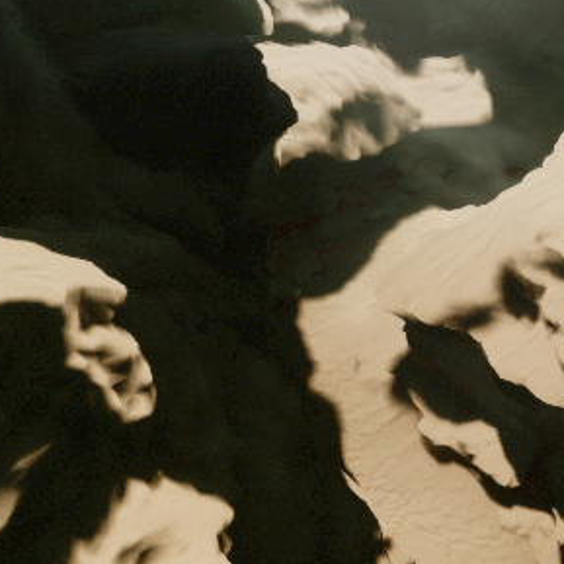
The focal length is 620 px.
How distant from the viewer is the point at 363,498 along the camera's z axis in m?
15.8

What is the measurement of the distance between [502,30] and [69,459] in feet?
133

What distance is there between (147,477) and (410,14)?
40183 millimetres

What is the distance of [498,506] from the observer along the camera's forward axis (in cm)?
1769

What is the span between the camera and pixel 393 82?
36.3 m

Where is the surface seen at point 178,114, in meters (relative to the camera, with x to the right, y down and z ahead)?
(-2.91, -5.07, 20.46)

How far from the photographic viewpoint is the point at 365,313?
86.9ft

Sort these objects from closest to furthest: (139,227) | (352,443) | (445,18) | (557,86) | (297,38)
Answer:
1. (139,227)
2. (352,443)
3. (297,38)
4. (557,86)
5. (445,18)

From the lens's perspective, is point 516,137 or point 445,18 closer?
point 516,137

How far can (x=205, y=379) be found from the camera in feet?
41.7

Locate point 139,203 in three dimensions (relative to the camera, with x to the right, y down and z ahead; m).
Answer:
(-3.54, -2.00, 17.76)

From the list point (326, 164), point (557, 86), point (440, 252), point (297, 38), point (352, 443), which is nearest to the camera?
point (352, 443)

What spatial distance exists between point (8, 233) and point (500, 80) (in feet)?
114

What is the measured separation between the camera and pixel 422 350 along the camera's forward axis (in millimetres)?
22036

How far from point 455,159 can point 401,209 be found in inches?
263

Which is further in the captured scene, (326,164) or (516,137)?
(516,137)

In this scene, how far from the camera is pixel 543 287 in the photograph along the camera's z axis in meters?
19.5

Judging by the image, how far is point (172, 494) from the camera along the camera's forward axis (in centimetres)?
1022

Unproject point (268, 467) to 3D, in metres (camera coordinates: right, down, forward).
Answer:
(-0.19, 3.75, 12.67)

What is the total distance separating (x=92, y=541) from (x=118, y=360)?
269 centimetres

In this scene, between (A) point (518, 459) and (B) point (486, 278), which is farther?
(B) point (486, 278)

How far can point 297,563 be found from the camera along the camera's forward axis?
11.5 metres

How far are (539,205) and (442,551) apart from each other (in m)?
12.3
